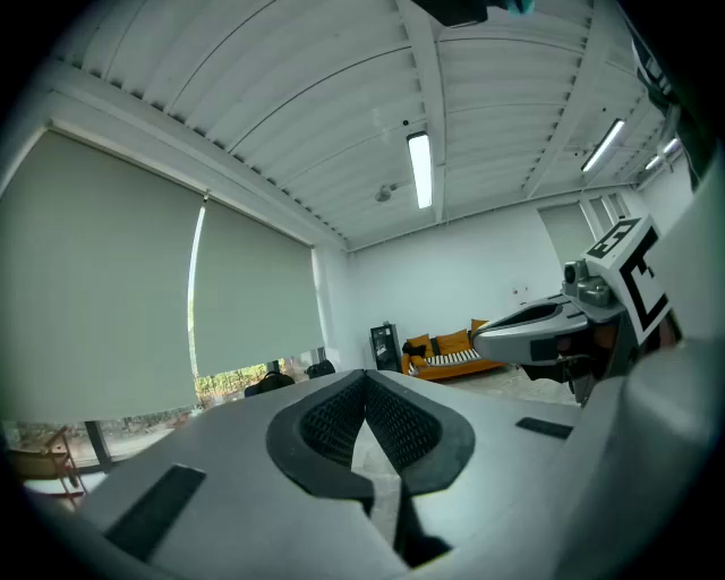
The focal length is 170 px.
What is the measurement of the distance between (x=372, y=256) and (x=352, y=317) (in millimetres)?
1493

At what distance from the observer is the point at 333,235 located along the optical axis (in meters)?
3.39

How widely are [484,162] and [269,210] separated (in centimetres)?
331.9

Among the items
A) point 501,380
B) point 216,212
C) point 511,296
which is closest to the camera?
point 216,212

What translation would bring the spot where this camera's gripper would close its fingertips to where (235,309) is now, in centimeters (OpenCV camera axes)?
(-132.0, 20.1, 135.0)

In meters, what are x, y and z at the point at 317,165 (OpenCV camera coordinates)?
(-0.602, -1.486, 1.842)

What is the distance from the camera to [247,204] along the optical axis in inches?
67.03

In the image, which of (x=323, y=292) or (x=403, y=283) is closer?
(x=323, y=292)

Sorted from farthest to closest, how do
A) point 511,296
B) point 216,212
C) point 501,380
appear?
point 511,296, point 501,380, point 216,212

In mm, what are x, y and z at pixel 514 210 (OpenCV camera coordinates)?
(3415, -1712, 2990)

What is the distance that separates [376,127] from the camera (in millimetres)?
1466

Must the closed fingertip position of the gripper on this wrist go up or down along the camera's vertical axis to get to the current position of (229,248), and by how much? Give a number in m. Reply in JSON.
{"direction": "up", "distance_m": 0.440}

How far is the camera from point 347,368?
276.6cm

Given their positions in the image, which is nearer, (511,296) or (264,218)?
(264,218)

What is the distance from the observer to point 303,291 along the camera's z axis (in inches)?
101.53

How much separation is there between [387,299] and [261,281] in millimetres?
2560

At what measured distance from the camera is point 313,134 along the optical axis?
4.624 feet

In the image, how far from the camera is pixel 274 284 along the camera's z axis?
2064mm

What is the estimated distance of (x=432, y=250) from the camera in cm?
354.5

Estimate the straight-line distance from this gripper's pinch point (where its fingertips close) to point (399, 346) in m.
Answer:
3.64

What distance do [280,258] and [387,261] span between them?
7.660 ft

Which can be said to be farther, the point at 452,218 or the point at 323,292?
the point at 452,218

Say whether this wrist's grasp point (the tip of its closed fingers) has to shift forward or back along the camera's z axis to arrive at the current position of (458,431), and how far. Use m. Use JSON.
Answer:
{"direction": "back", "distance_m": 0.066}

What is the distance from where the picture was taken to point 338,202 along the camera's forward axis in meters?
2.61

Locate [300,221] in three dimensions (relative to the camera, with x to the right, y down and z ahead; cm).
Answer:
(-102.8, -100.0, 251.1)

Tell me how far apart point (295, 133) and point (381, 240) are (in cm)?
272.3

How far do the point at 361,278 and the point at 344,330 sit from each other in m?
1.38
